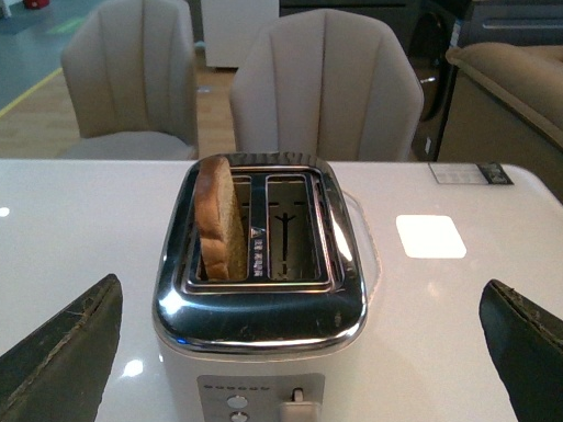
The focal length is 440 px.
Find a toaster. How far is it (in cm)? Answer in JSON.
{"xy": [258, 349], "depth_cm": 27.1}
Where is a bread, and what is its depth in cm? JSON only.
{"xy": [216, 209], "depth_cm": 33.5}
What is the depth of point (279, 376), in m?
0.280
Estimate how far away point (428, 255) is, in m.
0.617
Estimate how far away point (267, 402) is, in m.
0.296
